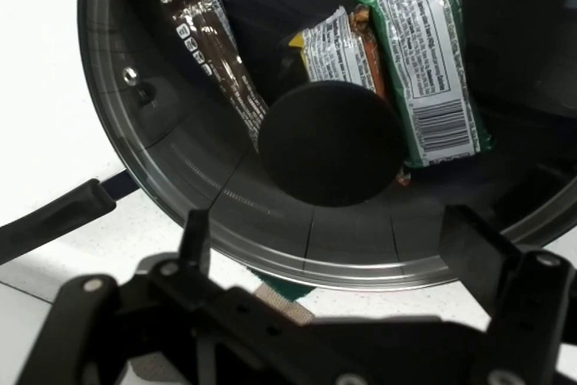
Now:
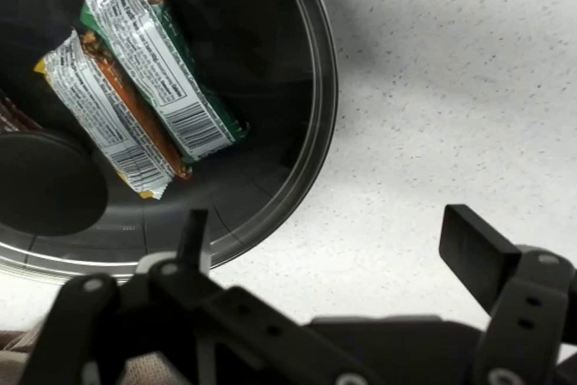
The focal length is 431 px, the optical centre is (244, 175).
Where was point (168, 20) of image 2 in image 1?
[459, 4]
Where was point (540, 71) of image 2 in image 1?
out of view
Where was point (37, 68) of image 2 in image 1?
[293, 42]
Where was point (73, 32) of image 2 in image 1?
[338, 10]
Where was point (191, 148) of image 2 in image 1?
[427, 150]
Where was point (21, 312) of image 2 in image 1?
hidden
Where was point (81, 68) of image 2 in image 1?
[345, 46]
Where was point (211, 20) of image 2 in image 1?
[492, 14]
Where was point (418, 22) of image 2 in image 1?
out of view
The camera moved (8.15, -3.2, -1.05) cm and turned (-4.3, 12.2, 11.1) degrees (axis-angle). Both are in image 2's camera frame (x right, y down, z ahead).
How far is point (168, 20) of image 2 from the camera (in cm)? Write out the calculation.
Same point in image 1: (459, 4)
Lens distortion: small
With the camera's turn undone = (459, 4) rotated by (4.3, -12.2, -11.1) degrees = (322, -50)
Disparity in x = 322 - 168 = 154 px
Pixels from centre = 322 - 244 = 78 px
Depth = (focal length * move right - pixels from centre * move ahead) / disparity = (431 * 8.15 - 78 * (-1.05)) / 154 = (3512.65 - (-81.9)) / 154 = 3594.55 / 154 = 23.3 cm
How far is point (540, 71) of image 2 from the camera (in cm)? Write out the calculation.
Same point in image 1: out of view, so can't triangulate
Estimated depth: about 29.1 cm
